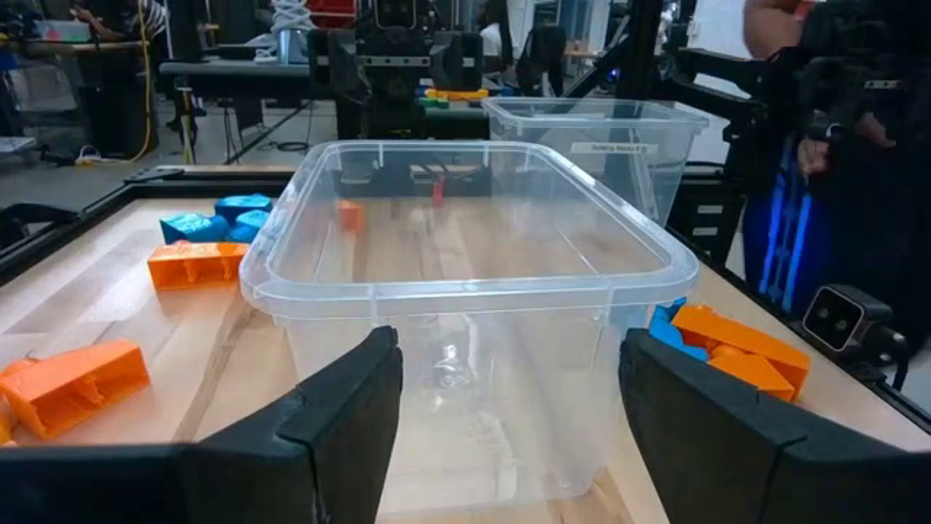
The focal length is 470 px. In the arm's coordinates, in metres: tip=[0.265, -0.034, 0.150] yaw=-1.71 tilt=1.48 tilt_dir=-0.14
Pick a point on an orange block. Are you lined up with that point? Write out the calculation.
Orange block: pixel (60, 387)
Spot straight below the gripper: below the image
Offset right in the image ≈ -0.254 m
Offset up in the image ≈ 0.132 m
Image right, in the arm's axes = (cos(yaw), sin(yaw)) = (cos(-1.71), sin(-1.71)) = (-0.139, -0.990)
Image up, in the arm's axes = (-sin(yaw), cos(yaw)) = (0.990, -0.139)
Move = offset right * image right + offset up * image up = -0.254 * (-0.139, -0.990) + 0.132 * (0.990, -0.139) = (0.166, 0.233) m
Goal = tip + move = (0.265, -0.034) + (0.166, 0.233) = (0.431, 0.199) m
Length of the move = sqrt(0.166^2 + 0.233^2) = 0.286 m
Lined up (within 0.02 m)? 0.286 >= 0.02, so no
